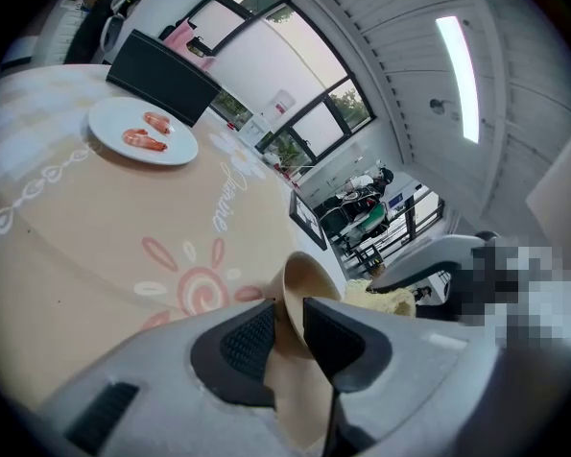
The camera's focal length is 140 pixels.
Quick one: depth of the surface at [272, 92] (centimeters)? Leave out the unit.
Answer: 184.4
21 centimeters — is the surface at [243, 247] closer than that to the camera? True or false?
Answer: True
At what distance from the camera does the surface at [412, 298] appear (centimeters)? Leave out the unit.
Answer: 8.1
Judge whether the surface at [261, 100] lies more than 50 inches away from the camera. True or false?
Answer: True
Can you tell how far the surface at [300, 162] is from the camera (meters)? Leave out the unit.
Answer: 2.795
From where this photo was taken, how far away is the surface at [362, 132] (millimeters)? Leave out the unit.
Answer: 2313
